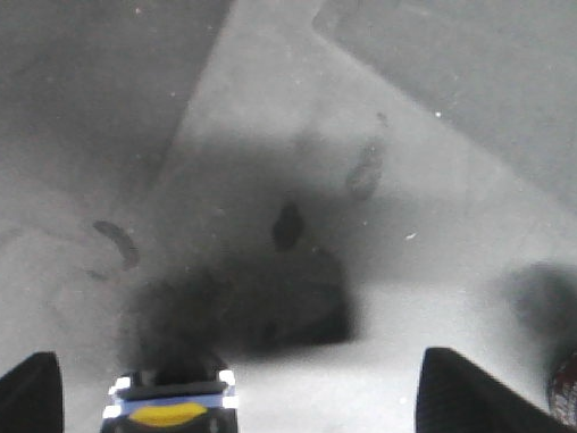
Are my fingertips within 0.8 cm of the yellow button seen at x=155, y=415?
no
